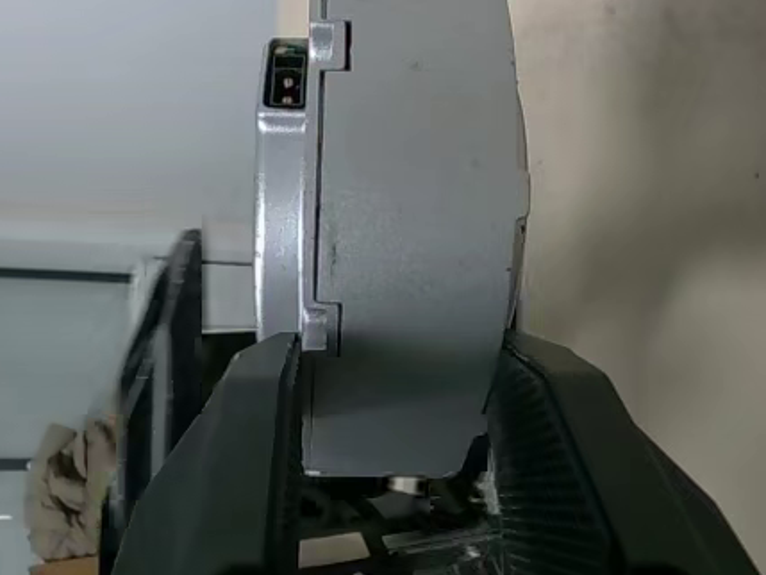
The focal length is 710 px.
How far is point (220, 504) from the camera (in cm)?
6.1
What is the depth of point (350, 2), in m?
0.097
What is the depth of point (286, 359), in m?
0.082
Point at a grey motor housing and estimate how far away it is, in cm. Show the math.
Pixel: (393, 183)
Endpoints: (258, 207), (527, 207)
Size in pixels = 527 - 258 = 269 px
Real size ≈ 3.6 cm
Distance = focal length * real size / size in pixels = 710 * 3.6 / 269 = 9.5 cm
